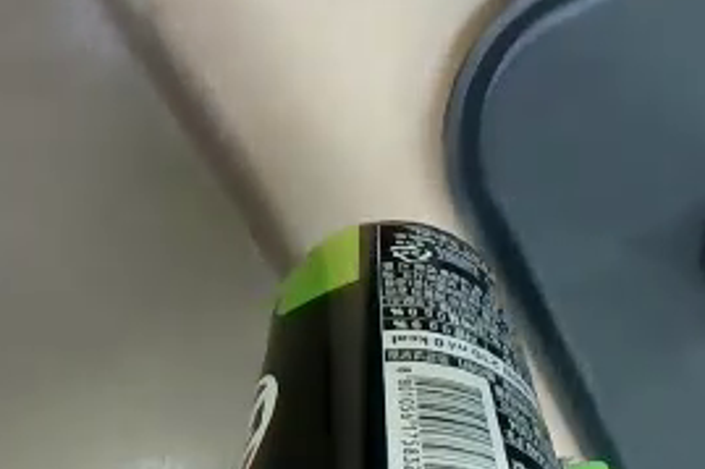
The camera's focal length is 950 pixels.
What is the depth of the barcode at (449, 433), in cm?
13.0
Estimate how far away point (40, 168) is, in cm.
30.8
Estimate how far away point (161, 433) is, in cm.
35.2
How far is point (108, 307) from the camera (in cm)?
33.0
